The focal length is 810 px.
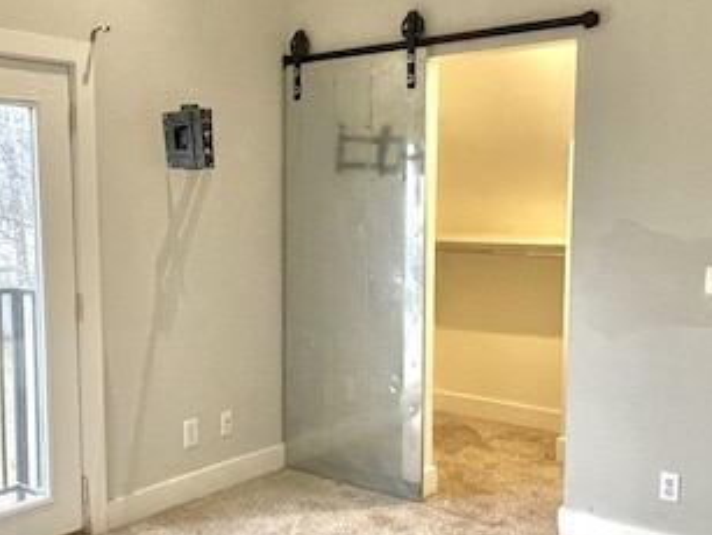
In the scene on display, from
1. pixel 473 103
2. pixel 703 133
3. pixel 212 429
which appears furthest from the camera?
pixel 473 103

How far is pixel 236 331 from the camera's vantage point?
411 centimetres

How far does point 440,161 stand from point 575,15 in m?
2.28

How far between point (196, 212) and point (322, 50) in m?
1.09

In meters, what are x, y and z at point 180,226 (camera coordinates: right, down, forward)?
(-0.83, -0.19, 3.77)

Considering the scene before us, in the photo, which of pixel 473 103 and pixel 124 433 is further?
pixel 473 103

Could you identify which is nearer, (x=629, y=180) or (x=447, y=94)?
(x=629, y=180)

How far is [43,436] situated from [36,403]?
0.14 meters

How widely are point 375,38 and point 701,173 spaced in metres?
1.62

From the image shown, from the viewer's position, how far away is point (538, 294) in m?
5.33

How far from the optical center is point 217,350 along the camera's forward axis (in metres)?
4.01

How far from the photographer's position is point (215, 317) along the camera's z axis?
3987 millimetres

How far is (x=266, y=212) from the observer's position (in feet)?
13.9

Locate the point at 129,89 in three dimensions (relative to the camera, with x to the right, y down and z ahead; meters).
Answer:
(-1.00, -0.78, 3.50)

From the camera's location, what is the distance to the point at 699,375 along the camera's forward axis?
3.25m

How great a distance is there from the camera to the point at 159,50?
362cm

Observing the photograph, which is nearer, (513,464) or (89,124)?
(89,124)

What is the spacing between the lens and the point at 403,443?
4.02m

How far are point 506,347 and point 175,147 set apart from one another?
2796 millimetres

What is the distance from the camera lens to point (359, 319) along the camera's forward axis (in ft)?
13.5

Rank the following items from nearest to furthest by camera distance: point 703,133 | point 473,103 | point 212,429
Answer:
point 703,133, point 212,429, point 473,103

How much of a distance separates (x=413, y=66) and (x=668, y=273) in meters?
1.45

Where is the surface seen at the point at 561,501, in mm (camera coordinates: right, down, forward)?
(980, 1131, 4039)
